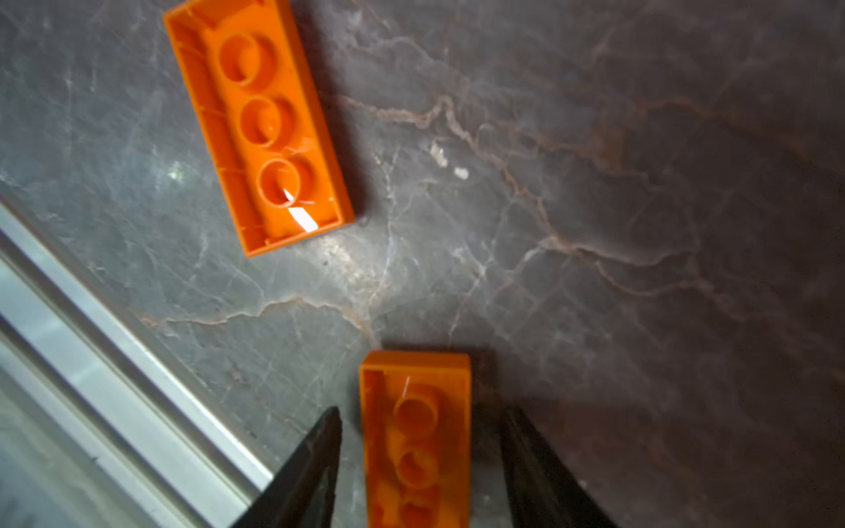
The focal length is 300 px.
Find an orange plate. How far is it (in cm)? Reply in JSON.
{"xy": [236, 39], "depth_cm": 8.1}
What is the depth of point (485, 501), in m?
0.103
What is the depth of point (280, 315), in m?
0.103
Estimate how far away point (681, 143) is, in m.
0.078
